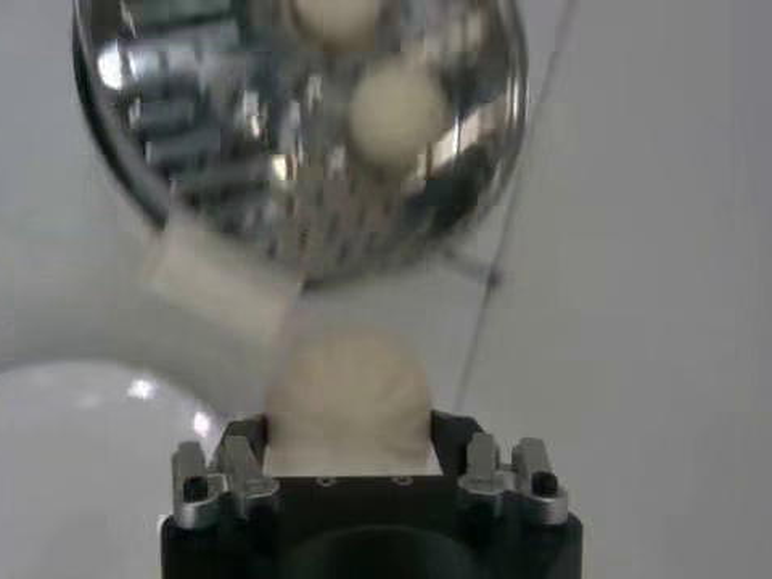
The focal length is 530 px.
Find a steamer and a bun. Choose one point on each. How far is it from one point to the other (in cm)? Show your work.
Steamer: at (179, 155), depth ≈ 34.3 cm
Bun: at (396, 110), depth ≈ 35.7 cm
Offset across the image ≈ 14.7 cm
Depth offset = 35.7 - 34.3 = 1.4 cm
Distance = sqrt(offset across the image^2 + depth offset^2) = sqrt(14.7^2 + 1.4^2) = 14.8 cm
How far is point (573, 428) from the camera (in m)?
0.657
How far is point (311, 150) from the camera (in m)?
0.378
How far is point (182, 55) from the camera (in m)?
0.346
